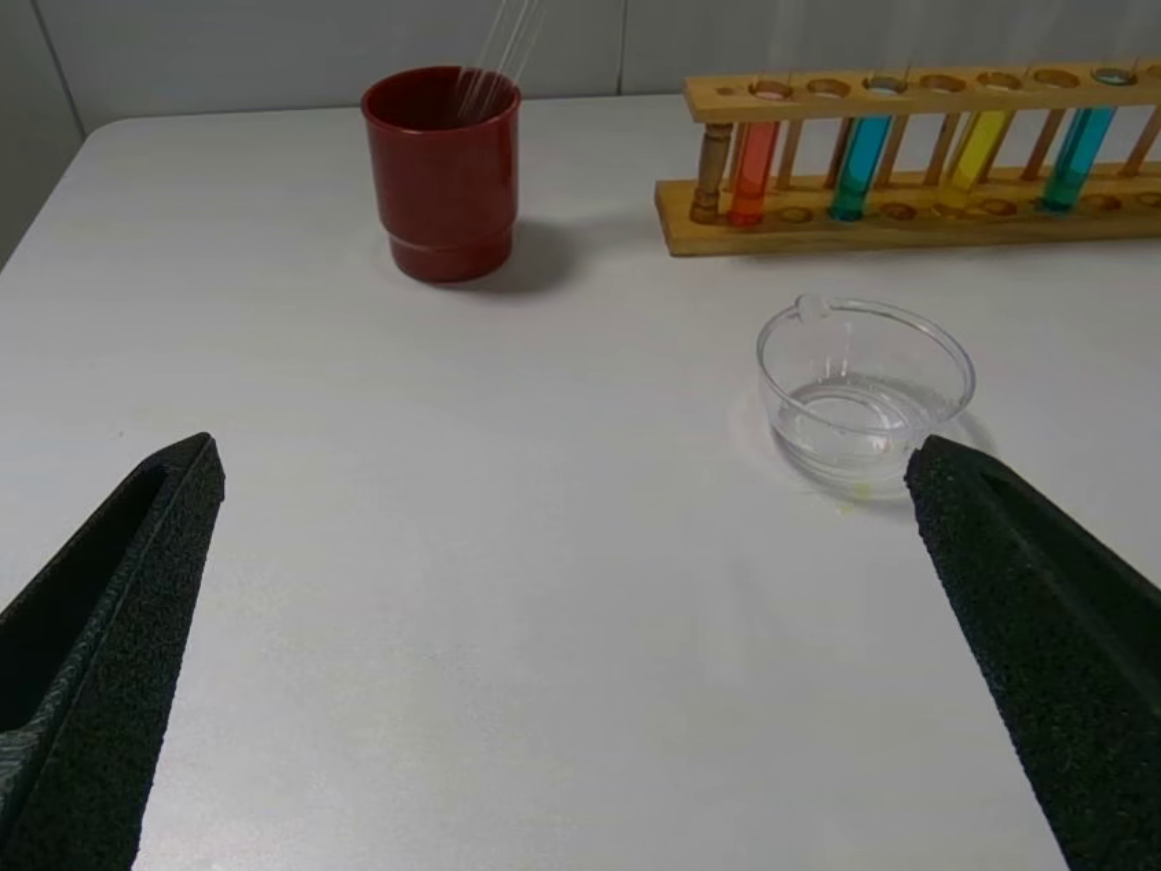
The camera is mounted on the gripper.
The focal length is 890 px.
Determine the physical width of the red cup. Use inches.
~2.9 inches

I'd like the distance from the camera to the red cup. Use inches.
~17.2 inches

Measure longest side of the red cup. Use inches.
~4.5 inches

